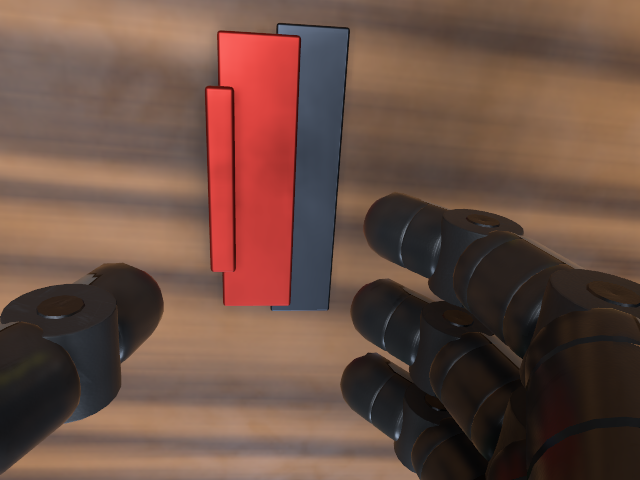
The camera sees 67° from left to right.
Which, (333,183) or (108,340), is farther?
(333,183)

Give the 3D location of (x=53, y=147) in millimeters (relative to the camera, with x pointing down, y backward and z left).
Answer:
(-47, -243, 135)

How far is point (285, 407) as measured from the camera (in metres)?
0.324

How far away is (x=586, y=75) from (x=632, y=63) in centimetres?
2.6

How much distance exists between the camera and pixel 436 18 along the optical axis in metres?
0.239

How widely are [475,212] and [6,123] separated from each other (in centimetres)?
22.8

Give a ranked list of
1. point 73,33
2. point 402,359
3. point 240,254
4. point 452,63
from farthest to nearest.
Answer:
point 240,254 > point 452,63 > point 73,33 > point 402,359

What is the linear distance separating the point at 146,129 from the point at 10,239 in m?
0.098

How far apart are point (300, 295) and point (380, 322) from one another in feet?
0.473

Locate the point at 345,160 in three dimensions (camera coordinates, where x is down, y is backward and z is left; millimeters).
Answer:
(-43, -262, -14)

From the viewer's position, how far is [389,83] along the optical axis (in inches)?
9.80

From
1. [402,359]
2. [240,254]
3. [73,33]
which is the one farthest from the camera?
[240,254]

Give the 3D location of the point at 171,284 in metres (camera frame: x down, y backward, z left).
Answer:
(0.026, -0.280, 0.087)

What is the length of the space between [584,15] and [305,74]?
0.481ft

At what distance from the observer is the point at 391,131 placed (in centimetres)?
25.9

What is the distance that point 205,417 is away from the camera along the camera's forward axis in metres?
0.320

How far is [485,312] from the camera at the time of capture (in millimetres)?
111

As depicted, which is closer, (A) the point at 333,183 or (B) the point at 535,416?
(B) the point at 535,416

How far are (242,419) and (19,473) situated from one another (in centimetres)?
15.3

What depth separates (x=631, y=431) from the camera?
0.185ft

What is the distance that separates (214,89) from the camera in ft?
0.756

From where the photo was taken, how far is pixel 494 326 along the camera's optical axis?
0.357ft

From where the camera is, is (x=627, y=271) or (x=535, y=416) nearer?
(x=535, y=416)
